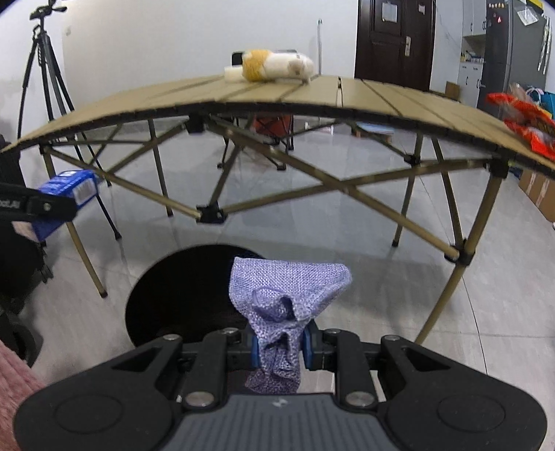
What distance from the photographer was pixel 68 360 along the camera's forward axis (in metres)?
0.48

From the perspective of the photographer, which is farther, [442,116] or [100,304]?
[100,304]

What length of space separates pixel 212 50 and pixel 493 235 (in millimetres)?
2104

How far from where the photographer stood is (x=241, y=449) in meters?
0.04

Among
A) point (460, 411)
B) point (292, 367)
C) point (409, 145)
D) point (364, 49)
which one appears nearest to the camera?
point (460, 411)

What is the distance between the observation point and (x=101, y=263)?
0.78 m

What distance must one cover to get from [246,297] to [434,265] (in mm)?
837

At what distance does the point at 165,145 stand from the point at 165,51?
2.808ft

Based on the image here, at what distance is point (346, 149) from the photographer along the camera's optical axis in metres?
1.61

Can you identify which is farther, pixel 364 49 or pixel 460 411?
pixel 364 49

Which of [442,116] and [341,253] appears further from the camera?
[341,253]

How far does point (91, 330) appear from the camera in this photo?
563mm

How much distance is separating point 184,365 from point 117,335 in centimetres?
64.8

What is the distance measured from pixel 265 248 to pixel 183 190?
1.829 ft

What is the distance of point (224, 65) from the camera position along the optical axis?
5.748 feet

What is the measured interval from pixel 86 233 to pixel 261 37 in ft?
5.39

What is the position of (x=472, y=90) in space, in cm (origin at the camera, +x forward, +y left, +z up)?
(259.4, -253.3, 188.7)

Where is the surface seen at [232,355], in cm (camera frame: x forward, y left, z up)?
(8.8, 1.6, -4.6)

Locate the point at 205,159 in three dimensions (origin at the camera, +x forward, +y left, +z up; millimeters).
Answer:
(1473, 401, 376)

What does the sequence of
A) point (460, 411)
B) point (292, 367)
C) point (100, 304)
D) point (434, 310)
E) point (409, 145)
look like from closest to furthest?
point (460, 411), point (292, 367), point (434, 310), point (100, 304), point (409, 145)

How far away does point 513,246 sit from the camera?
33.55 inches

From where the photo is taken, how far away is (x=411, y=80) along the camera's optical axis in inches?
128.50

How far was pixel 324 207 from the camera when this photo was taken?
1033 millimetres
